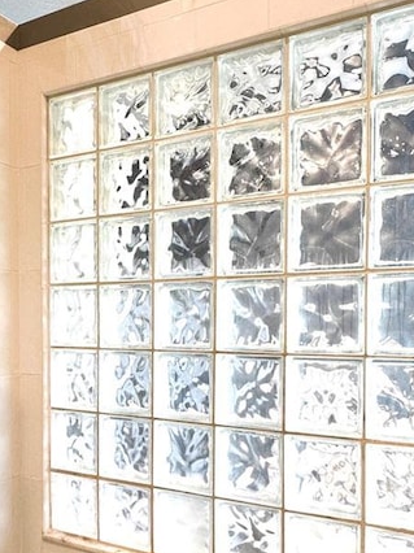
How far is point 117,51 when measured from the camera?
1536 mm

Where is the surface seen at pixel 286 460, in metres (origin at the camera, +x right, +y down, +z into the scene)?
(0.18, 0.41, 1.26)

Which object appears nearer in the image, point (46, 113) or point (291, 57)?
point (291, 57)

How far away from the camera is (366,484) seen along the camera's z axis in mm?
1185

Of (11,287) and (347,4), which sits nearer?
(347,4)

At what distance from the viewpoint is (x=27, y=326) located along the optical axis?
1.62m

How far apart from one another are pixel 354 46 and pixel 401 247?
1.43 feet

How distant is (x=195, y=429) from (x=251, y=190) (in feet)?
1.91

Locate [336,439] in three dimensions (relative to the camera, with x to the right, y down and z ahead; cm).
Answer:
(28, 35, 122)

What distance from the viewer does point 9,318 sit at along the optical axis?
1607mm

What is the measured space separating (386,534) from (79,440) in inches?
32.2

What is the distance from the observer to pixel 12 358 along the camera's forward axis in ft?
5.27

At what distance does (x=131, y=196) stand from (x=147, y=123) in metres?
0.18

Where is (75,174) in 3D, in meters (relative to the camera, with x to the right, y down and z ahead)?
(-0.36, -0.27, 1.61)

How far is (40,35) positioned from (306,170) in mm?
870

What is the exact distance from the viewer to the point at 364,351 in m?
1.21

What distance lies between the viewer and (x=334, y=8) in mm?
1272

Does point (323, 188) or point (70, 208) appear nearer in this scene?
point (323, 188)

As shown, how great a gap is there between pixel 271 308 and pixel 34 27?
3.40ft

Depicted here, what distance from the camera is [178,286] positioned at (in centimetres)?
143

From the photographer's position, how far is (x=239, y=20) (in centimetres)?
138
